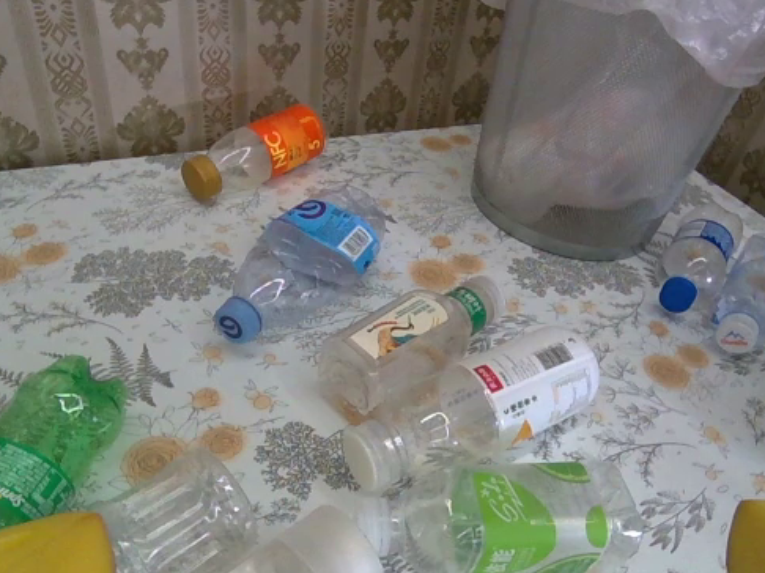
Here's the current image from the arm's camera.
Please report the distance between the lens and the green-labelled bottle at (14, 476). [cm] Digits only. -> 30.1
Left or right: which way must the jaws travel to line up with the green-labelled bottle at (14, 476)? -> left
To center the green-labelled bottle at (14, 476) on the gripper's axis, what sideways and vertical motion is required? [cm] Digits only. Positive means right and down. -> [-19.5, 13.2]
